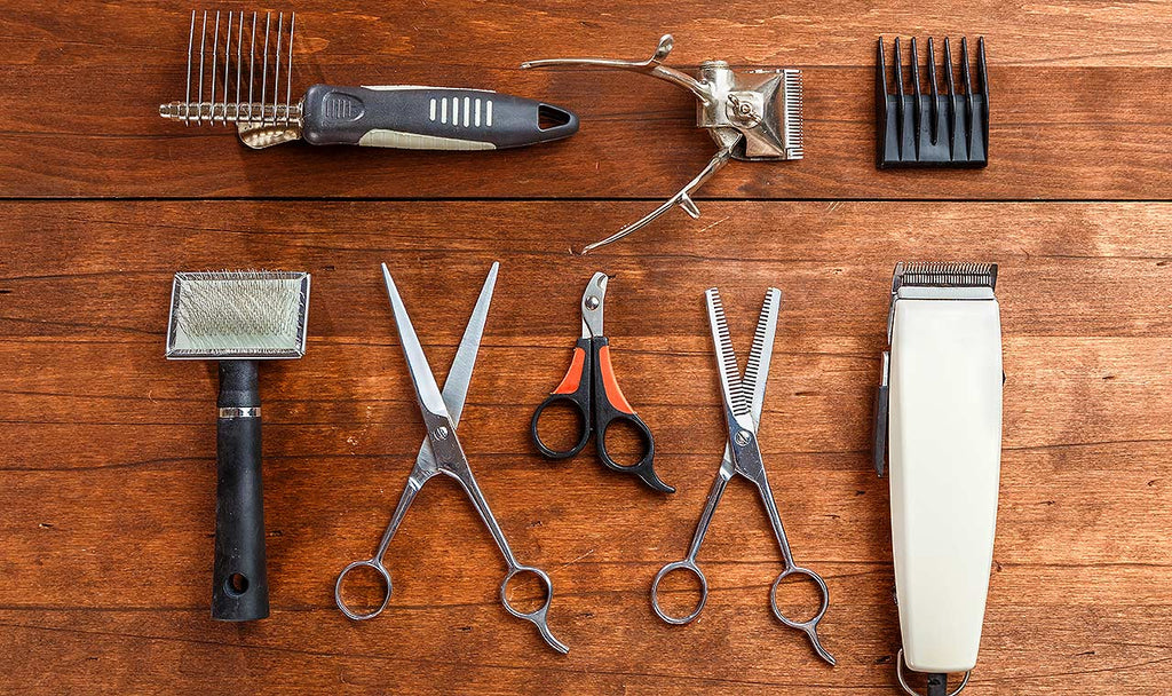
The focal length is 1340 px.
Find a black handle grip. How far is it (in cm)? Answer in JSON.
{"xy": [429, 117], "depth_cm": 58.8}
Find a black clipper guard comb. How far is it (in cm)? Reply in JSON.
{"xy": [932, 112], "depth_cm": 60.4}
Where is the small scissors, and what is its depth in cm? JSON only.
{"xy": [446, 453], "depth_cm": 59.3}
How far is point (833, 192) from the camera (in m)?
0.61
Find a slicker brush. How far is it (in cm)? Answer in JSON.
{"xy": [239, 346], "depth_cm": 58.2}
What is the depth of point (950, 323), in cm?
57.6
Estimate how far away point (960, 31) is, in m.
0.61
